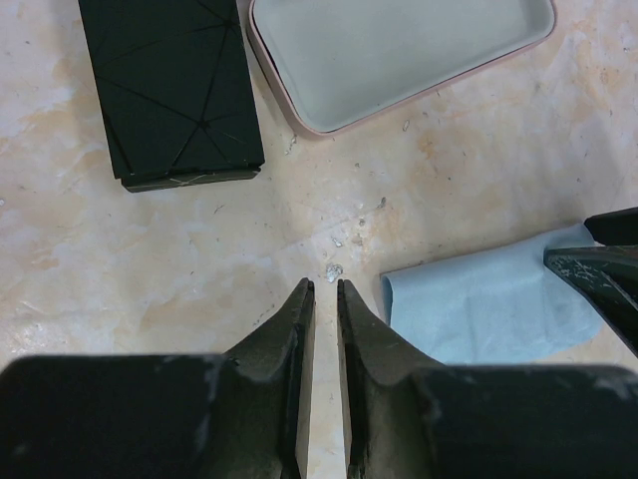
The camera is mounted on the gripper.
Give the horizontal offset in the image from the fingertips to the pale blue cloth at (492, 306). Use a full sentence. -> The arm's lateral step to align the jaws with the pale blue cloth at (492, 306) is 9 centimeters right.
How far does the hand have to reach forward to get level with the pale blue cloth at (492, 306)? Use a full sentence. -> Ignoring sideways offset, the pale blue cloth at (492, 306) is ahead of the fingertips along the tool axis by 3 centimeters.
